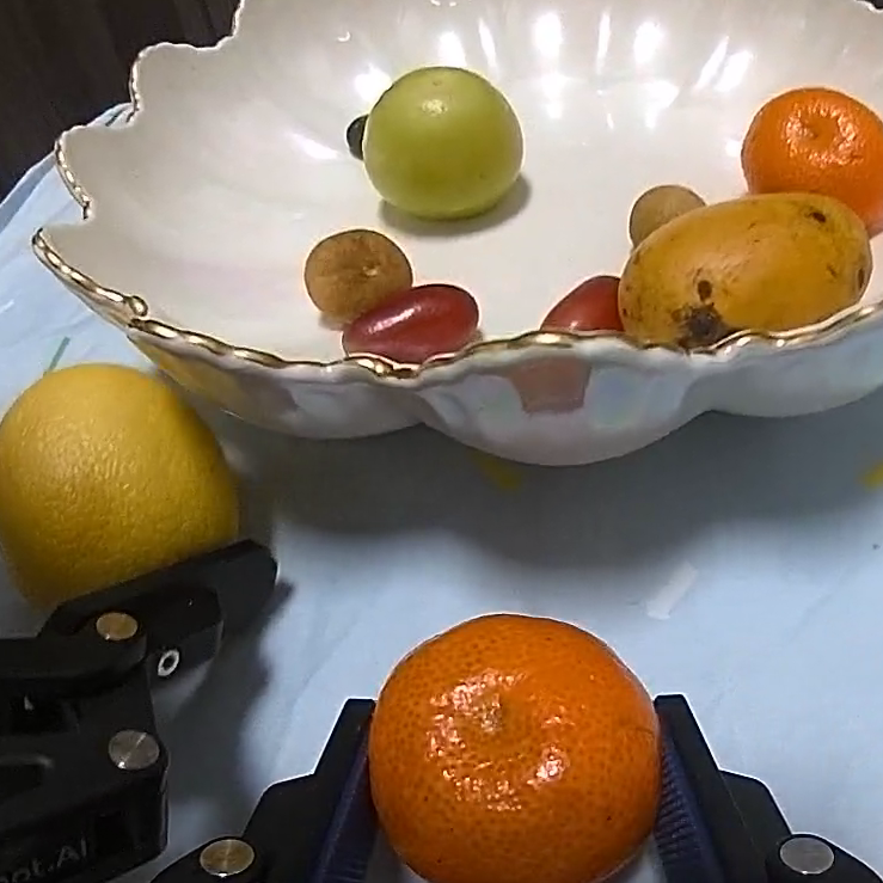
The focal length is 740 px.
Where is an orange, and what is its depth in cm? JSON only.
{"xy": [511, 733], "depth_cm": 9.7}
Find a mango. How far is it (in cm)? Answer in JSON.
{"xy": [750, 263], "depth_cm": 13.4}
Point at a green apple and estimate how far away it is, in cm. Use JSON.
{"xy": [445, 134], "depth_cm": 18.4}
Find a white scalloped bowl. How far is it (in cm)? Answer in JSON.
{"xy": [637, 59], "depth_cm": 24.9}
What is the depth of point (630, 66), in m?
0.250
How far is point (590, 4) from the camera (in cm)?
24.7
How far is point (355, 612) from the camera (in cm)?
15.2
